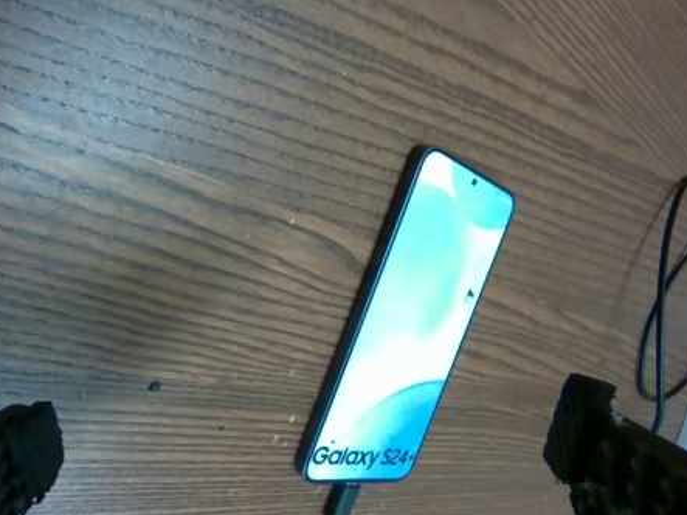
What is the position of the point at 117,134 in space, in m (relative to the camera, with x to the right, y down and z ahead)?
(-0.067, -0.037, 0.143)

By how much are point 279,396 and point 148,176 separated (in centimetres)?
10.7

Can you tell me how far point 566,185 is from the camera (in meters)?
0.31

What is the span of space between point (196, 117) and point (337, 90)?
5.7 cm

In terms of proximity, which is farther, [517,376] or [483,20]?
[517,376]

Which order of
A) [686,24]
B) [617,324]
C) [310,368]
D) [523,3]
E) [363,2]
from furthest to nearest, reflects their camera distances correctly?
[617,324]
[686,24]
[523,3]
[310,368]
[363,2]

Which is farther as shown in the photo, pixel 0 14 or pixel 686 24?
pixel 686 24

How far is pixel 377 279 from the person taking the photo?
21.8 centimetres

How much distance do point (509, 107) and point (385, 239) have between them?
0.10 metres

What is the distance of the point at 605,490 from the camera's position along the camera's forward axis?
0.291 feet

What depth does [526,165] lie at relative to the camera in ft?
0.91

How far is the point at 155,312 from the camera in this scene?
16.4 centimetres

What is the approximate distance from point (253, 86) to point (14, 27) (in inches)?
2.81

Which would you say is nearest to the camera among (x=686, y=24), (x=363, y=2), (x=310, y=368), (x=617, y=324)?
(x=363, y=2)

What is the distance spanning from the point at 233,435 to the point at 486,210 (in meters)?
0.15

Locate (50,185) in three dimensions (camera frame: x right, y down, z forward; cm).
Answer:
(-8.3, -2.0, 13.4)

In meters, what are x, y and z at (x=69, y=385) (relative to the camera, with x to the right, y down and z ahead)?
(-0.087, 0.041, 0.152)

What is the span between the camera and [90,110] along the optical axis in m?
0.14

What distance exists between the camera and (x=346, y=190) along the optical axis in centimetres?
20.3

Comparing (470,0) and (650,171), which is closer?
(470,0)

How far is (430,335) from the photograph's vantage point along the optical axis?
0.815 ft

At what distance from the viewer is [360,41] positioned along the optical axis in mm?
190

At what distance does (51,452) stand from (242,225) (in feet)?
0.34
